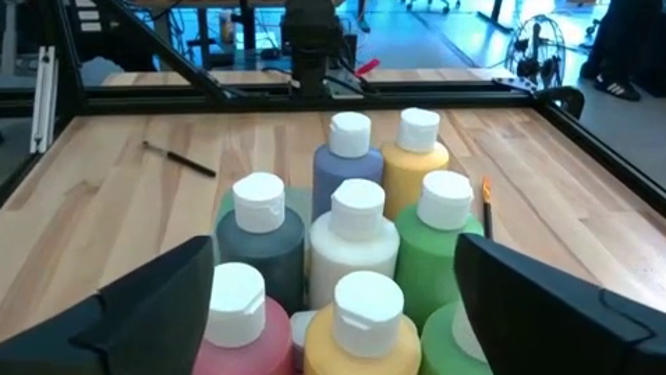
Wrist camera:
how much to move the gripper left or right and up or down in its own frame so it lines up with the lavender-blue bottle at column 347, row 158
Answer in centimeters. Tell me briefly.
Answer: You'd move 1.9 centimeters to the right and 3.9 centimeters down.
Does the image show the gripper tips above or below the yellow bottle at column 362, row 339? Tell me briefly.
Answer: In the image, the gripper tips are above the yellow bottle at column 362, row 339.
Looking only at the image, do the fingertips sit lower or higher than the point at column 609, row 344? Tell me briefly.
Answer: The fingertips are higher in the image.
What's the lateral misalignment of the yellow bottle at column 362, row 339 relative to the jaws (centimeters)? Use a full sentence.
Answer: The TCP must translate sideways to align with the yellow bottle at column 362, row 339, by 1.2 centimeters to the right.
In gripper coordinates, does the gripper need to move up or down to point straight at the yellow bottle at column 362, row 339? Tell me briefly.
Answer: The gripper should go down.
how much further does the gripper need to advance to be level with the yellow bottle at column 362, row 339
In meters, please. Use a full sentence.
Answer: Along the tool axis, the yellow bottle at column 362, row 339 sits beyond the tool tip by 0.043 meters.
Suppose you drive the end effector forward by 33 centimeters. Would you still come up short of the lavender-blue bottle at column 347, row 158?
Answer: No.
